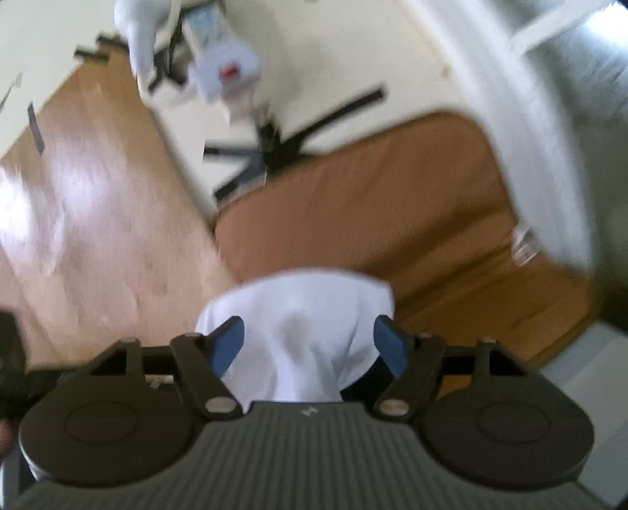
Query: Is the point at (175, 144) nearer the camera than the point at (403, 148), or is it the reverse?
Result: the point at (403, 148)
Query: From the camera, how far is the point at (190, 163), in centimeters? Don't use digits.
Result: twenty-seven centimetres
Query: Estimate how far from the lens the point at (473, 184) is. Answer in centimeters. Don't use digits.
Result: twenty-two centimetres
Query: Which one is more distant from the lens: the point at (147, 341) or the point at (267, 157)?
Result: the point at (147, 341)
